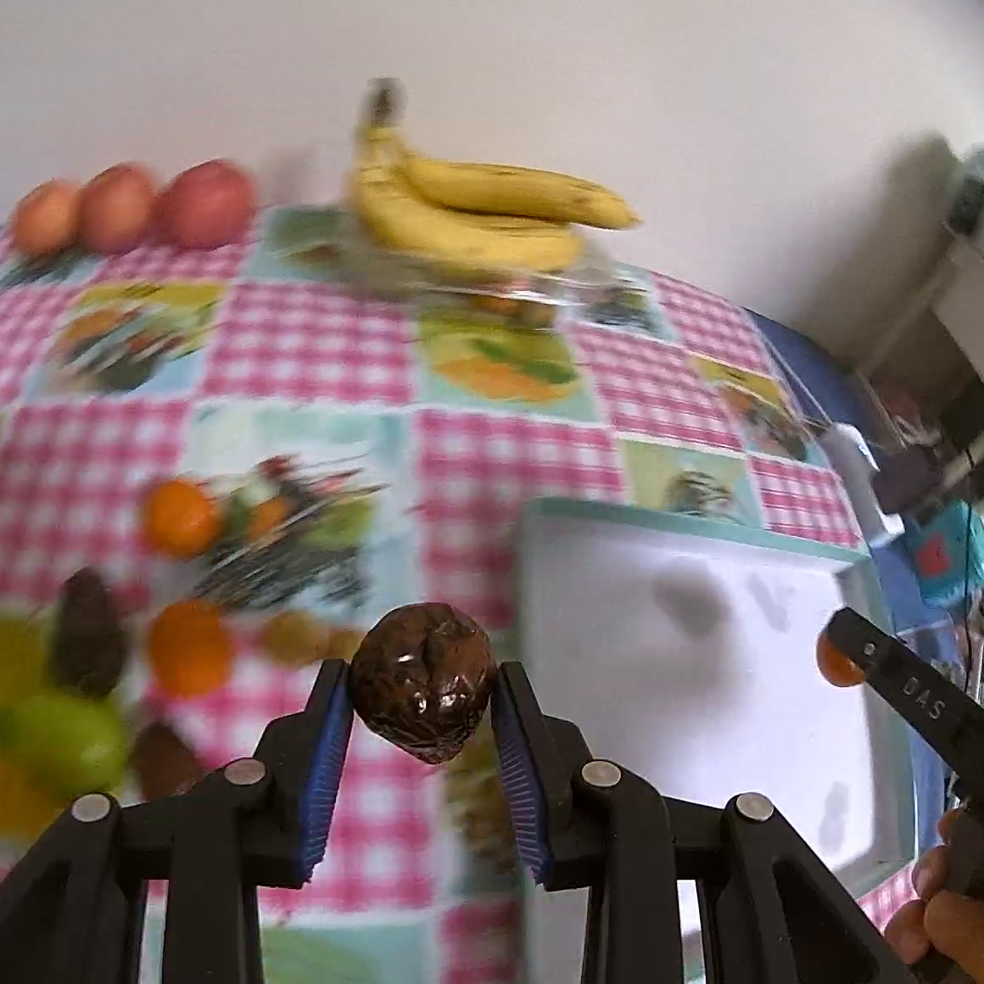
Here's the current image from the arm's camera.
Pulled directly away from the camera, would the green fruit at (69, 741) lead the way ahead of the wrinkled dark brown fruit at (423, 673)? -> Yes
With pixel x increasing to the right, is the image centre's x minus the green fruit at (69, 741)'s x-coordinate negative or positive? -> Positive
Measuring how far the wrinkled dark brown fruit at (423, 673) is from the green fruit at (69, 741), with the tape's end hooked on the green fruit at (69, 741), which way does the tape run across the photo: right or left? -> Right
